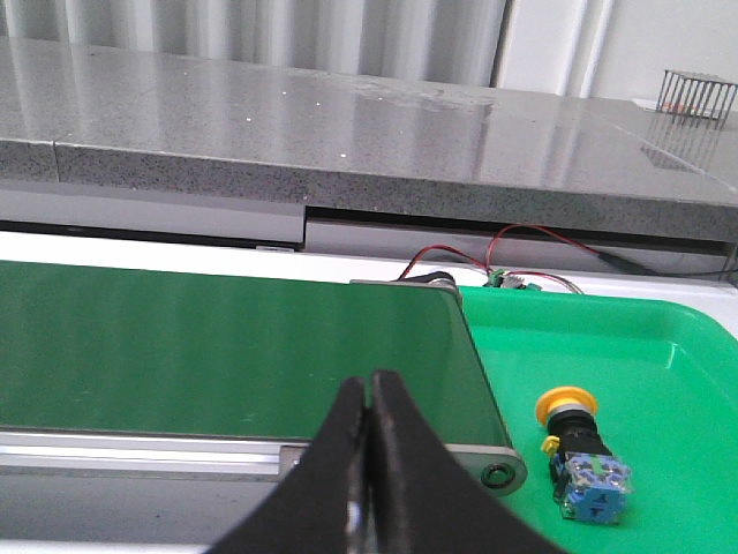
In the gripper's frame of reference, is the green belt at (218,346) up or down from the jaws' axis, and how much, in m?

down by 0.082 m

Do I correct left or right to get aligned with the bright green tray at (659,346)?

right

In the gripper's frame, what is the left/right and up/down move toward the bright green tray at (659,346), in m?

right by 0.243 m, down by 0.165 m

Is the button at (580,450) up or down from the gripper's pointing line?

down

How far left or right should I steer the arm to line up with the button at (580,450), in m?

right by 0.118 m

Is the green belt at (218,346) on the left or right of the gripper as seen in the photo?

left

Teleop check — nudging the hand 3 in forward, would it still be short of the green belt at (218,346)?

yes

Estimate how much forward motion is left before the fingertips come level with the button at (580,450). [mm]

about 171 mm

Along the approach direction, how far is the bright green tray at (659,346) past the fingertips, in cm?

about 33.4 cm

